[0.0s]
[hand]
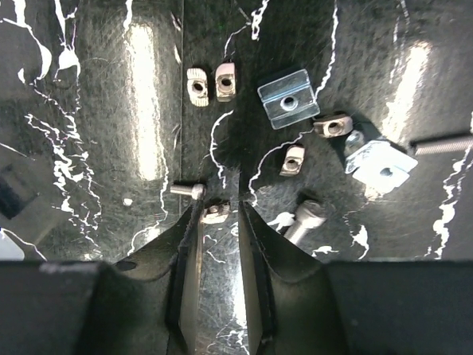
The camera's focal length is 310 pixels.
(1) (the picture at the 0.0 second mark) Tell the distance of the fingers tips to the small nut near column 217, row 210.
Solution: 0.011 m.
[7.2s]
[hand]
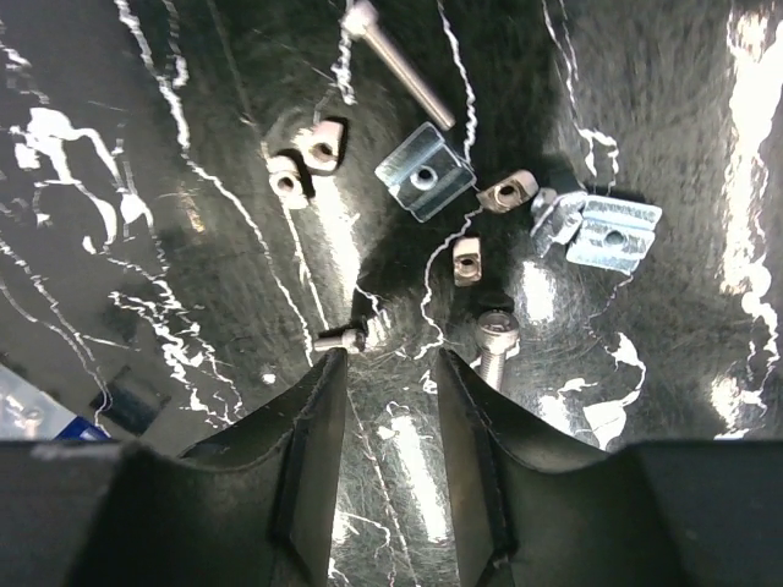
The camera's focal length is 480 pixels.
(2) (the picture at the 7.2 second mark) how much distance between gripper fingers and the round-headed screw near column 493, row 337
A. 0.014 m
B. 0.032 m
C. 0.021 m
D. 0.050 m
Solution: B.
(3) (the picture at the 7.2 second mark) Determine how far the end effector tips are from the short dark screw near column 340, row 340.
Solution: 0.021 m.
